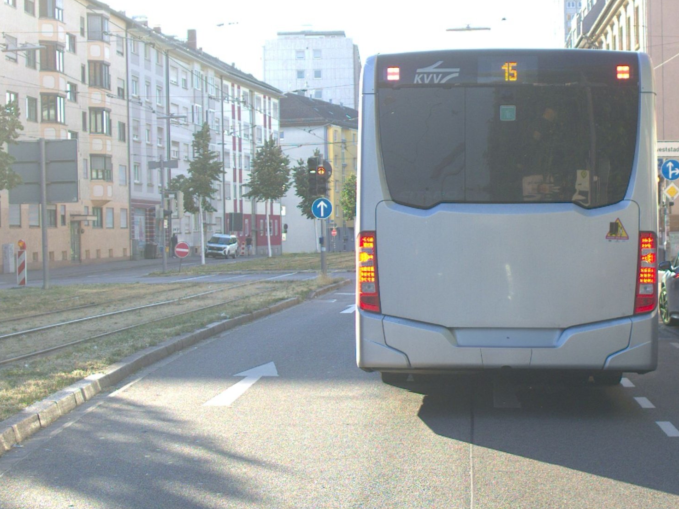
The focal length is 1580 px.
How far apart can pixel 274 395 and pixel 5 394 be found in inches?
103

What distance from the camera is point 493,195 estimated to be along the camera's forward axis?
507 inches

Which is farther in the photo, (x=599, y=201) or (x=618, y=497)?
(x=599, y=201)

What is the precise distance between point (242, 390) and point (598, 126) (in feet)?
15.9

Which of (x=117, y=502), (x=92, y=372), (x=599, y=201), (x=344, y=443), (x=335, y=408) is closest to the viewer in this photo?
(x=117, y=502)

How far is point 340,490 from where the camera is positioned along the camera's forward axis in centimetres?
964

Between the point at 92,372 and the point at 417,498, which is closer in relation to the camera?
the point at 417,498

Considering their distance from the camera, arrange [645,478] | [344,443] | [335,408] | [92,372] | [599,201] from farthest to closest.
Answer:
[92,372]
[335,408]
[599,201]
[344,443]
[645,478]

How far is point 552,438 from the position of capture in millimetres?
12163

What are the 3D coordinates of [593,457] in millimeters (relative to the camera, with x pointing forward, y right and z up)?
(11091, 1787, -1415)

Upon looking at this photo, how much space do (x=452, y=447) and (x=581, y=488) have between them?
73.1 inches

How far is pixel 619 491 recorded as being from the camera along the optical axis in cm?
966

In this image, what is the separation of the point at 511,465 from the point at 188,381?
6753mm

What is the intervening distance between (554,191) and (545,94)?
2.58ft

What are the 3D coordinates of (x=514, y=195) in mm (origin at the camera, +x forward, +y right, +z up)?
(12854, 1426, 473)

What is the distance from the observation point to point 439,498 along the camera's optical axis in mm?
9300

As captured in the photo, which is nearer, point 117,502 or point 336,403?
point 117,502

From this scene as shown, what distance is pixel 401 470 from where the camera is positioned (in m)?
10.5

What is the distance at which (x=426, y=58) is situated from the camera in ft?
42.6

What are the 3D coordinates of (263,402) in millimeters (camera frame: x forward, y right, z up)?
(14750, -711, -1377)

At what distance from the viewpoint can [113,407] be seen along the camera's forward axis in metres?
14.3

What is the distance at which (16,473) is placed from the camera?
10334mm

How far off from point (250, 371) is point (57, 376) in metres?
2.57
